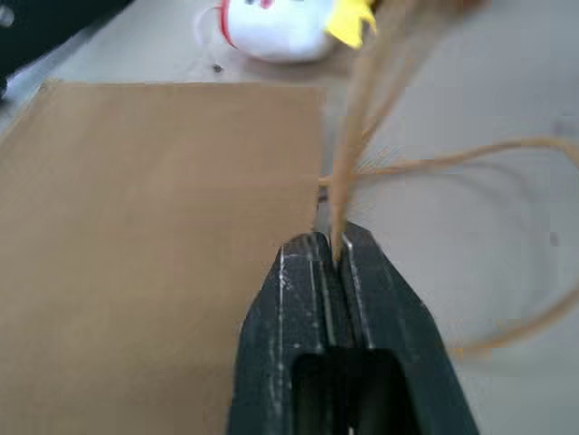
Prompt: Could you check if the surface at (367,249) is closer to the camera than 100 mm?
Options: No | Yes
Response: Yes

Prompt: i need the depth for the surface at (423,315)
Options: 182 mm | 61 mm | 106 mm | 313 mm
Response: 61 mm

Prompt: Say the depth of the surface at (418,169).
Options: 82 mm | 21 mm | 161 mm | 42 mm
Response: 161 mm

